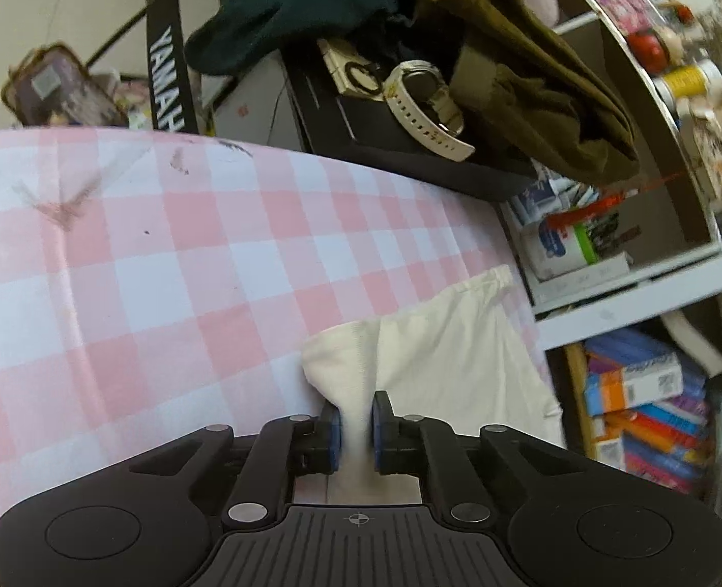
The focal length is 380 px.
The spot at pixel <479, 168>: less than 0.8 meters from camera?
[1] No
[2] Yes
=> [2]
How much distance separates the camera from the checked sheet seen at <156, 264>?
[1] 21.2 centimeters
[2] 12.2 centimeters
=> [2]
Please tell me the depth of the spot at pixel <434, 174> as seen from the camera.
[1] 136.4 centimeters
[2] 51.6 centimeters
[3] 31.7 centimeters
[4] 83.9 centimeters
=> [3]
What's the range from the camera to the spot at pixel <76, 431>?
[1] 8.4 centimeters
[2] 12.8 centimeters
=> [1]
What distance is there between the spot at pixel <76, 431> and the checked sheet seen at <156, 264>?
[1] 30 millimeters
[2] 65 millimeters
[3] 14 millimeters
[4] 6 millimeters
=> [2]
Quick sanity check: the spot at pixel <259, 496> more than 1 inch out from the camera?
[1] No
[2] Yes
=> [2]
